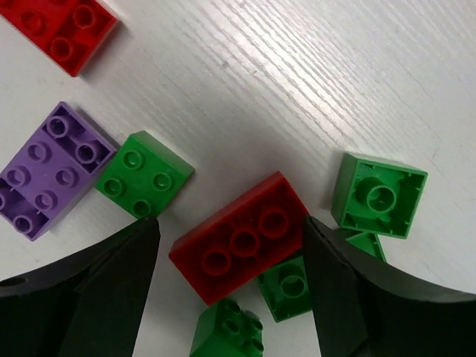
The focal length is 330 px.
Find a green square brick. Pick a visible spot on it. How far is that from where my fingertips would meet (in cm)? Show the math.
Where the fingertips would meet: at (229, 223), depth ~ 14.9 cm
Green square brick: at (376, 190), depth ~ 14.9 cm
Forward = object depth - fingertip depth = 14.9 - 14.9 = 0.0 cm
Right of the fingertips ~ 6.6 cm
Down from the fingertips ~ -1.5 cm
Total distance = sqrt(forward**2 + right**2 + down**2) = sqrt(0.0**2 + 6.6**2 + (-1.5)**2) = 6.8 cm
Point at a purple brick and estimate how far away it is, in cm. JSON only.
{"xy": [54, 168], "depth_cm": 15.1}
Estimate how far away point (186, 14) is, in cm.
15.1
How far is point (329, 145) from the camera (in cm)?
16.3
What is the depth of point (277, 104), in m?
0.16
